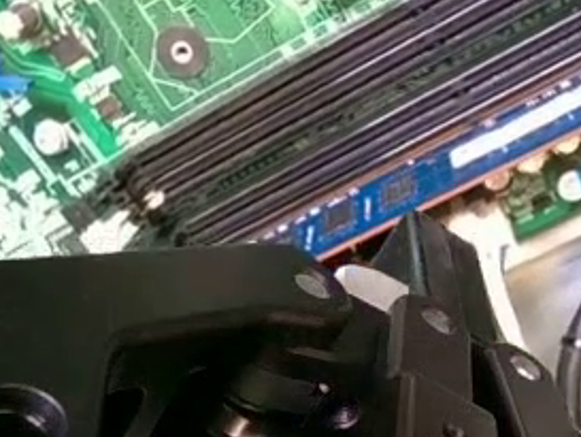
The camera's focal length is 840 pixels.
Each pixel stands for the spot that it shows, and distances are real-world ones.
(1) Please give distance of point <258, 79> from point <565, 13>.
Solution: about 0.070 metres
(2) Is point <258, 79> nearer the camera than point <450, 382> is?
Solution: nope
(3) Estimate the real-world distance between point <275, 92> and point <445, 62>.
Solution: about 0.039 metres
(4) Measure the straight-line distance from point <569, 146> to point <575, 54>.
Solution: about 0.020 metres
